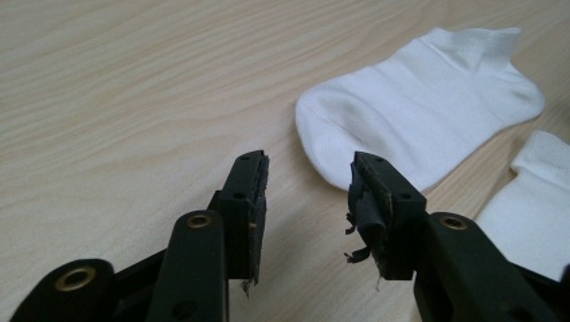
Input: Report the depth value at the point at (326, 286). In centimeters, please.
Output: About 11.7 cm
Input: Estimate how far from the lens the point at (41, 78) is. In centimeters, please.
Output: About 15.1 cm
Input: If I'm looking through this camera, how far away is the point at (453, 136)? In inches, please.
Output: About 6.7 in
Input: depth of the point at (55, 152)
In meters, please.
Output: About 0.131 m
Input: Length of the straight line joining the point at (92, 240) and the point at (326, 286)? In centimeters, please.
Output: About 9.5 cm
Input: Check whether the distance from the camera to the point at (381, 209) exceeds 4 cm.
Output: Yes
